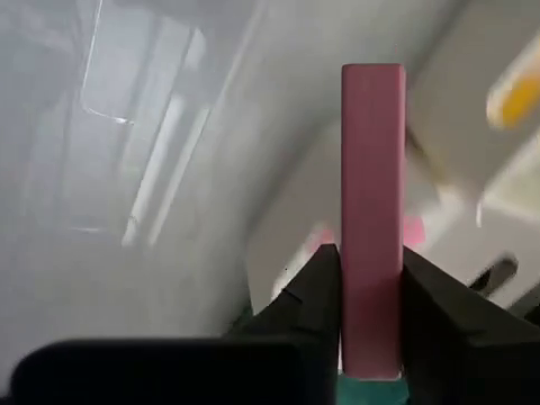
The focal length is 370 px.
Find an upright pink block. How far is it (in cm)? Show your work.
Location: (374, 214)
Opposite edges: (369, 379), (373, 64)
Apparent span = √((373 - 369)² + (379 - 64)²) = 315 px
Actual span ≈ 7.2 cm
Distance from the camera = focal length × actual span / apparent span = 370 × 7.2 / 315 = 8.5 cm
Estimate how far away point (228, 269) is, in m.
0.256
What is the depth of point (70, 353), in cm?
3.6
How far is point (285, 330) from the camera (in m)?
0.061
